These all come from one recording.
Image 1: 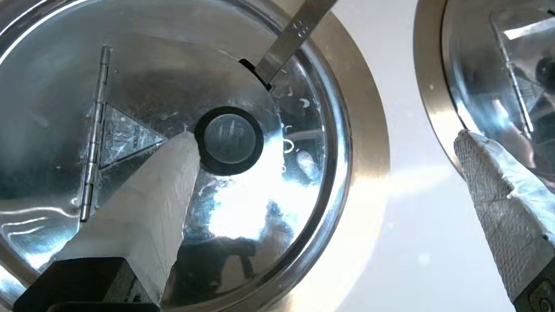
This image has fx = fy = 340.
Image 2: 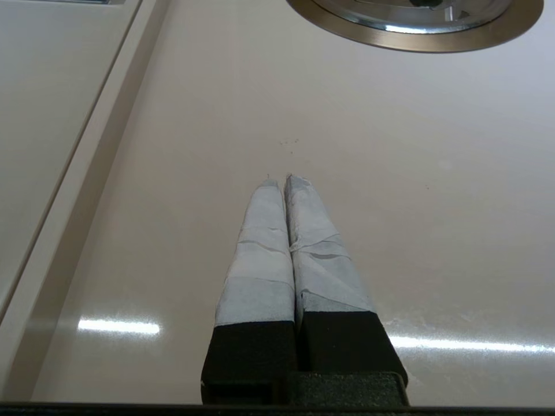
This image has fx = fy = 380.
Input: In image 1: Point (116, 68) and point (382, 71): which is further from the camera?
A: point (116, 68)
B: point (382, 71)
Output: B
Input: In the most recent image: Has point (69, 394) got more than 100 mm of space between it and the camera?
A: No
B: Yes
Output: B
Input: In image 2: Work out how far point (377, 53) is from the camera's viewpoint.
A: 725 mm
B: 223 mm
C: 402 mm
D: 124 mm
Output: C
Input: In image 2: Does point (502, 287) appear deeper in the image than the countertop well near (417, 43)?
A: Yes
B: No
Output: B
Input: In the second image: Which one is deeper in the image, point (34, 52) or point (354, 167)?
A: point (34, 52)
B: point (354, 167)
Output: A
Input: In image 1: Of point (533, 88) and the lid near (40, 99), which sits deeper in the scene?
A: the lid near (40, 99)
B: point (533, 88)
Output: B
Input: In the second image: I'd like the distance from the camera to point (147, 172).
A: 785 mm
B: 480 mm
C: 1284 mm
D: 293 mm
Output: D
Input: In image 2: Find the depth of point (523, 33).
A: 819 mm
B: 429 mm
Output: B
